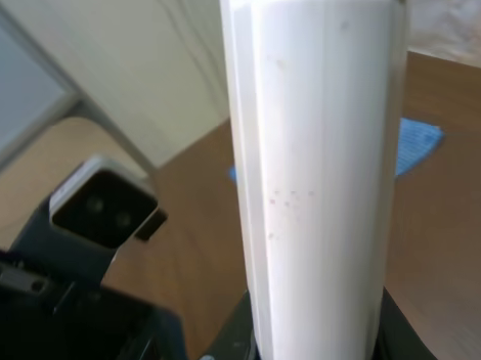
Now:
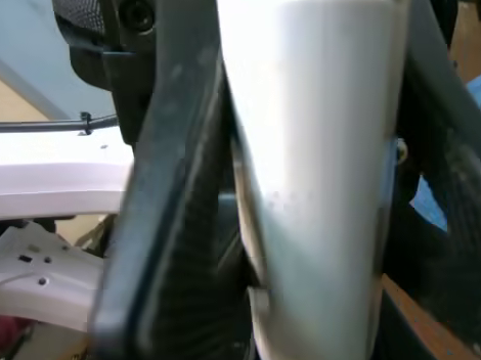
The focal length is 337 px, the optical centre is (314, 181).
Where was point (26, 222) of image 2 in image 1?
out of view
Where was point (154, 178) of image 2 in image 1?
moved
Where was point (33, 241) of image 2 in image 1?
out of view
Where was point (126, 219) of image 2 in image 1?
moved
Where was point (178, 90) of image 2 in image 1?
moved
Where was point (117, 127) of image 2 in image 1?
out of view
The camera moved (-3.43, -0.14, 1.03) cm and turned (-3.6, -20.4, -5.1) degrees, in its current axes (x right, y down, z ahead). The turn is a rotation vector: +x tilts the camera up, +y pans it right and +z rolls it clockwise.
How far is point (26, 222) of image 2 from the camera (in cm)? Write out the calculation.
Match in image 1: out of view, so can't triangulate
Estimated depth ≈ 27.6 cm
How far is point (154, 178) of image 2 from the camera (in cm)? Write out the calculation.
Match in image 1: it moved, so can't triangulate
Estimated depth ≈ 4.4 cm
